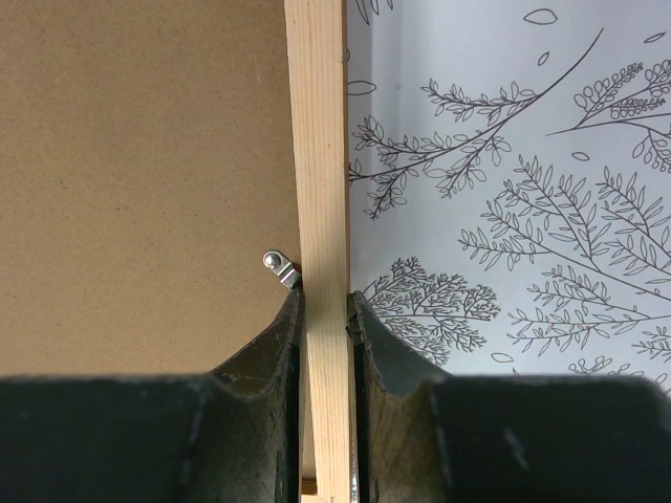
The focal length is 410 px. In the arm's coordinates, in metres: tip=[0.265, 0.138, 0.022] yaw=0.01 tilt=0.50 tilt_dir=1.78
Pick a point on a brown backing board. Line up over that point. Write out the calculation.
Brown backing board: at (148, 186)
Where the gripper would land: (327, 301)
Error right in the image: about -0.064 m
Error up in the image: about 0.041 m
Image right, in the arm's axes = (cos(yaw), sin(yaw)) = (cos(0.01), sin(0.01)) = (1.000, 0.010)
Image up, in the arm's axes = (-sin(yaw), cos(yaw)) = (-0.010, 1.000)
Move = error right * image right + error up * image up = -0.064 * (1.000, 0.010) + 0.041 * (-0.010, 1.000) = (-0.064, 0.040) m
Target = tip + move = (0.265, 0.138) + (-0.064, 0.040) = (0.201, 0.178) m
Length of the move = sqrt((-0.064)^2 + 0.040^2) = 0.075 m
Lined up before moving (within 0.02 m)? 0.075 >= 0.02, so no
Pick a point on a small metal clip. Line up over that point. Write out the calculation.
Small metal clip: at (276, 261)
Where the gripper would land: (327, 301)
Error right in the image: about -0.019 m
Error up in the image: about 0.013 m
Image right, in the arm's axes = (cos(yaw), sin(yaw)) = (cos(0.01), sin(0.01)) = (1.000, 0.010)
Image up, in the arm's axes = (-sin(yaw), cos(yaw)) = (-0.010, 1.000)
Move = error right * image right + error up * image up = -0.019 * (1.000, 0.010) + 0.013 * (-0.010, 1.000) = (-0.019, 0.013) m
Target = tip + move = (0.265, 0.138) + (-0.019, 0.013) = (0.246, 0.151) m
Length of the move = sqrt((-0.019)^2 + 0.013^2) = 0.023 m
Lined up before moving (within 0.02 m)? 0.023 >= 0.02, so no
